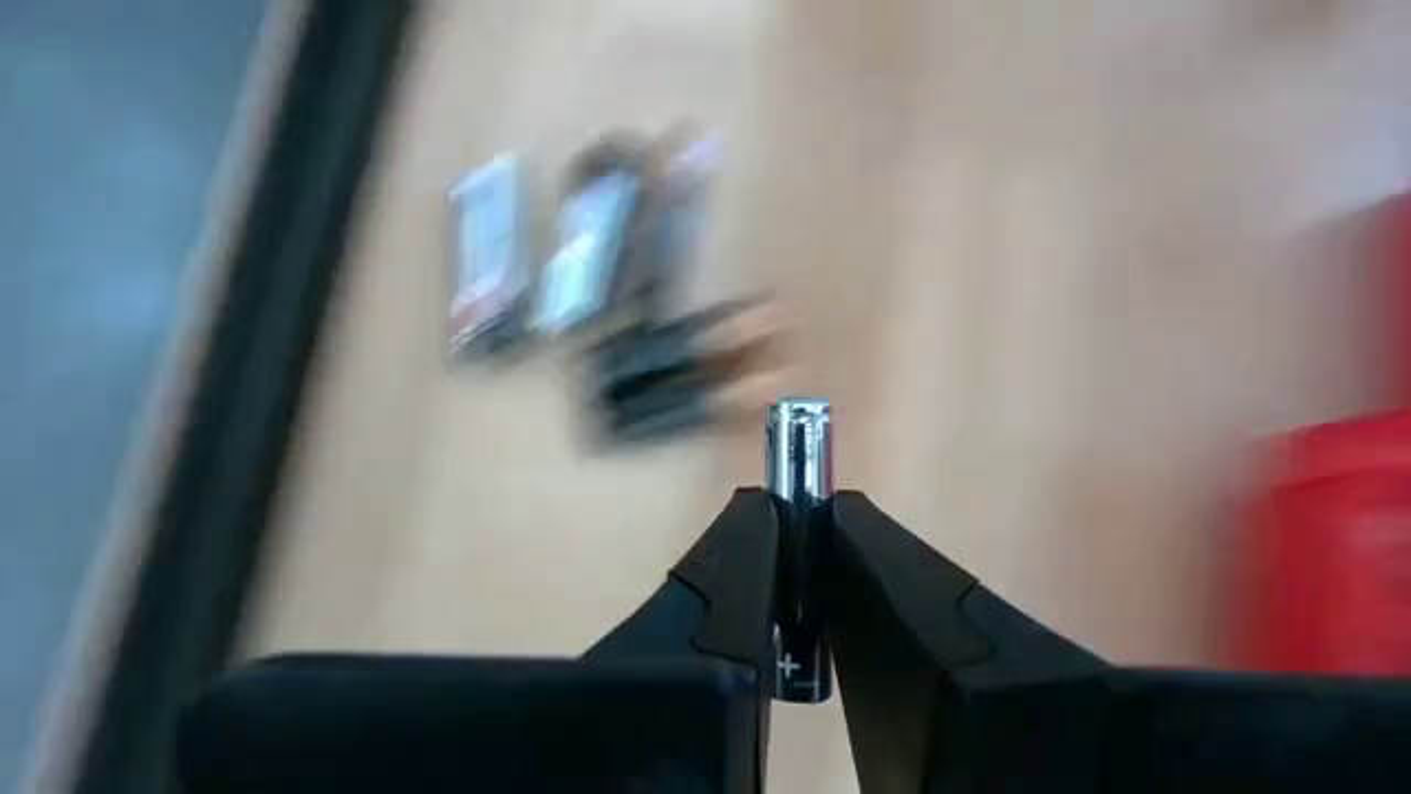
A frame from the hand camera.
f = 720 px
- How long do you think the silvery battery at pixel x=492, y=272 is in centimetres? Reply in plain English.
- Based on the photo, the length of the silvery battery at pixel x=492, y=272 is estimated at 4.9cm.
